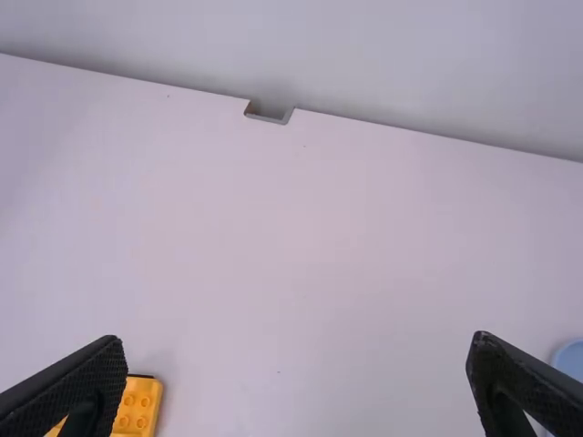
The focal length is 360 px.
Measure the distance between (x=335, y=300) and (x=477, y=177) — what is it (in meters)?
0.217

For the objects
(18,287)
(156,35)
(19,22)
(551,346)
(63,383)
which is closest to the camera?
(63,383)

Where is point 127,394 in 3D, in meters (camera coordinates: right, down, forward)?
(-0.147, 0.153, 0.315)

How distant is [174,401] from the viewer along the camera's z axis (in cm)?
33.0

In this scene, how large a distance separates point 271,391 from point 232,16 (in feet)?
1.354

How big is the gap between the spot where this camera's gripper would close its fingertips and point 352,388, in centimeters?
25.8

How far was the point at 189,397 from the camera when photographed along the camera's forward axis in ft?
1.084

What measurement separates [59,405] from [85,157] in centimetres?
48.7

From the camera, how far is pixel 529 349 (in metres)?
0.319

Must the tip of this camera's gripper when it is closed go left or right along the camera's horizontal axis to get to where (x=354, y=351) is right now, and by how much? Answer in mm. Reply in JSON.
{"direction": "right", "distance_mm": 58}

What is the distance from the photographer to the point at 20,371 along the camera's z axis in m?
0.357

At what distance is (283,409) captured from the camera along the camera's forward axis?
31.8 cm

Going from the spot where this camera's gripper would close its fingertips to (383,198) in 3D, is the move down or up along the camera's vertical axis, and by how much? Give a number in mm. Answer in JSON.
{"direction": "up", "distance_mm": 62}

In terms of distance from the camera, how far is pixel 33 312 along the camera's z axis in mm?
384

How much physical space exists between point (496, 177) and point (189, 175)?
1.194ft

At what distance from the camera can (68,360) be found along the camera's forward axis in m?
0.076

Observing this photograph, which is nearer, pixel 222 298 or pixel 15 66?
pixel 222 298

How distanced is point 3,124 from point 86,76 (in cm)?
13.8

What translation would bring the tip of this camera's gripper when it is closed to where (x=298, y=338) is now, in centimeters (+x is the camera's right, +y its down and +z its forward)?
(0.5, 7.7, 25.0)

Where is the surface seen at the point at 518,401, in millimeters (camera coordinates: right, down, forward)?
(47, 37, 73)

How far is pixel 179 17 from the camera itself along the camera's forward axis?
44.7cm

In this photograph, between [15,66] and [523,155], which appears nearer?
[523,155]

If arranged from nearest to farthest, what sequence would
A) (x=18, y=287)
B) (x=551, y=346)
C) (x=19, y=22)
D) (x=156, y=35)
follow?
(x=551, y=346) → (x=18, y=287) → (x=156, y=35) → (x=19, y=22)

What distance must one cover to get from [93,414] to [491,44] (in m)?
0.416

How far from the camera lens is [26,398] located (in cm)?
6.3

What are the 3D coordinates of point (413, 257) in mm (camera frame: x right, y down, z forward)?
(125, 36, 370)

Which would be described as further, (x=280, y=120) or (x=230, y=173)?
(x=280, y=120)
